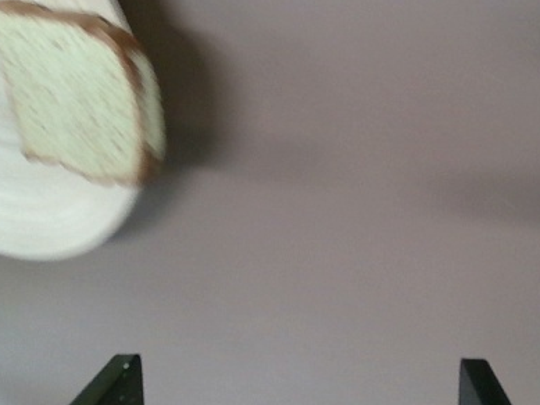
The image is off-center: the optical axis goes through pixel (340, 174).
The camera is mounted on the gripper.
Q1. Give the vector from the gripper fingertips to the bread in inches, in the camera frame with x right, y down, z forward.
A1. (-6.3, -4.9, 7.3)

